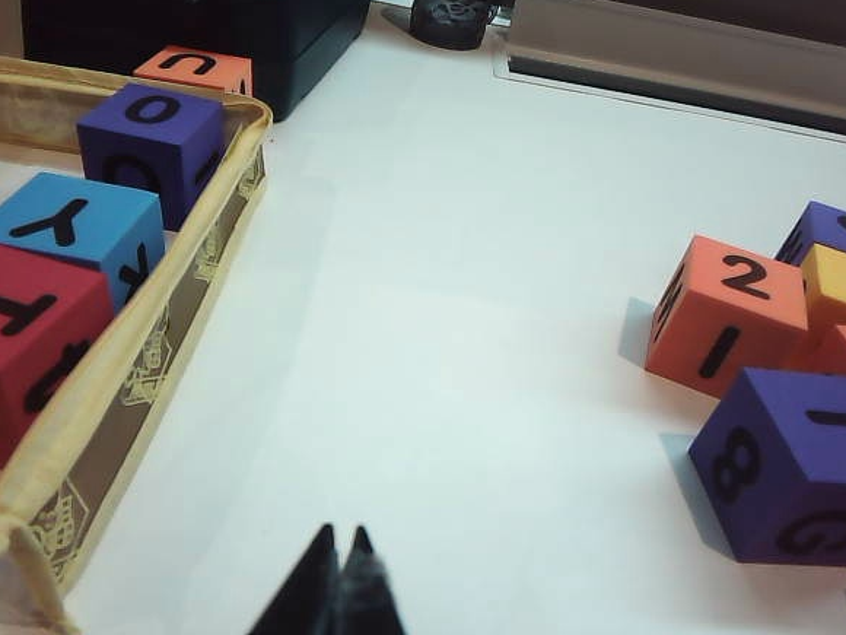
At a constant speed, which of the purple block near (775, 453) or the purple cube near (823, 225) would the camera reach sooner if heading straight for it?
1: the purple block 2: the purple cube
1
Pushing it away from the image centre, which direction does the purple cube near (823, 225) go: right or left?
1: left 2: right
2
